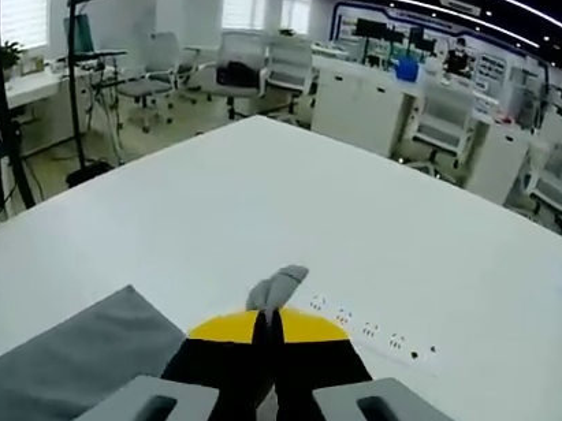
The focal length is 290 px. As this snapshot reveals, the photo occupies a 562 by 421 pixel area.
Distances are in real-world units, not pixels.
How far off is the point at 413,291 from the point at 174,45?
333.8cm

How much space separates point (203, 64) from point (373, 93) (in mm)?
1863

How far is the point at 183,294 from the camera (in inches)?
14.74

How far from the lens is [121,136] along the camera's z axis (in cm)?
237.3

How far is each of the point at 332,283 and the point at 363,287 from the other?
49 mm

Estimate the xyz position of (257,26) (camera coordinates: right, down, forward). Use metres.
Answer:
(-0.439, -3.896, 5.241)

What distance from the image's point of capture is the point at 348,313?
0.386 m

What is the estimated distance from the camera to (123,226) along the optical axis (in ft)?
1.502

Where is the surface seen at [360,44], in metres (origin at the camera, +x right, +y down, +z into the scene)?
(1.704, -3.363, 5.087)

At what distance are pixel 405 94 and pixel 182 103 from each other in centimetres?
262.7

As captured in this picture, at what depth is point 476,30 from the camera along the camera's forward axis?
446.6cm

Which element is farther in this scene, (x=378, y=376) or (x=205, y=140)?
(x=205, y=140)

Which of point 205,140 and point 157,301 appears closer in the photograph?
point 157,301

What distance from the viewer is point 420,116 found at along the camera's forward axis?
224.3 cm

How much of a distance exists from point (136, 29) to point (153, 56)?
1643 mm

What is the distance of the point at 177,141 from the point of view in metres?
2.386

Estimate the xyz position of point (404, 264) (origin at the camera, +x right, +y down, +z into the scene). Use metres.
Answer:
(0.220, 0.099, 0.478)

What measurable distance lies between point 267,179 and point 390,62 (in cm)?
562.4

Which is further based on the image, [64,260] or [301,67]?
[301,67]

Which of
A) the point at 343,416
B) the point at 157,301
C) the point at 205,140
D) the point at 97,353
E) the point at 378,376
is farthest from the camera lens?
the point at 205,140

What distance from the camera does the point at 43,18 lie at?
7.565 ft

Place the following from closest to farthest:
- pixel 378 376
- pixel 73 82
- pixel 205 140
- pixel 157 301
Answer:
pixel 378 376, pixel 157 301, pixel 205 140, pixel 73 82

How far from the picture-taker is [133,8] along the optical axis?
132.30 inches
